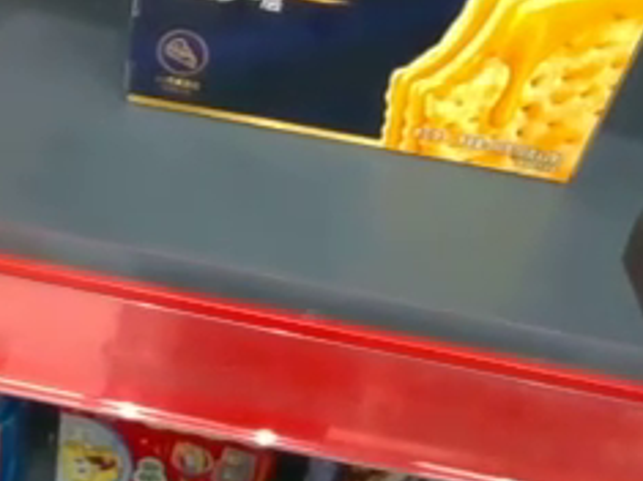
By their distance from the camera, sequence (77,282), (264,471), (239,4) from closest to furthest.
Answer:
(77,282) → (239,4) → (264,471)

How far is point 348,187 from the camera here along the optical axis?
289 mm

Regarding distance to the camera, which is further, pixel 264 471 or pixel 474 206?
pixel 264 471

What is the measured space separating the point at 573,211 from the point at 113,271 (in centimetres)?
15.7

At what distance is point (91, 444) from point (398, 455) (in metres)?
0.397

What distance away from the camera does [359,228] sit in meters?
0.274

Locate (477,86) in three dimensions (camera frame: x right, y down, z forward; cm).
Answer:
(4.8, -4.9, 29.6)

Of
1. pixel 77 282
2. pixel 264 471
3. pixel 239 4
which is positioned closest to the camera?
pixel 77 282

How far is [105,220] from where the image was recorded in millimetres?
250

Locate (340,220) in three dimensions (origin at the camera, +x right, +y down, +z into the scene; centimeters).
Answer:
(0.5, -0.6, 27.5)

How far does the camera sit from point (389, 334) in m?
0.249

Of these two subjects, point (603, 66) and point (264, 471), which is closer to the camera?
point (603, 66)

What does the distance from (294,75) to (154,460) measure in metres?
0.386

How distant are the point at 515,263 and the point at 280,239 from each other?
0.072 meters

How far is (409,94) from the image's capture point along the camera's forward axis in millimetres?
299

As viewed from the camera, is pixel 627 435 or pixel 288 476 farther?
pixel 288 476

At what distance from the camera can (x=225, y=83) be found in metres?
0.297

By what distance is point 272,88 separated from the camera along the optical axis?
0.297 metres

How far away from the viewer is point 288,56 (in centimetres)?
29.1

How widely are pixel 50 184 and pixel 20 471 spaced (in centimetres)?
41.6

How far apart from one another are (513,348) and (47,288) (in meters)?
0.129

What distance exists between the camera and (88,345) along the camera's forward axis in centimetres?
24.3

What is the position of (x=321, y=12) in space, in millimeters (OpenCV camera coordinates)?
(-1, -71, 282)
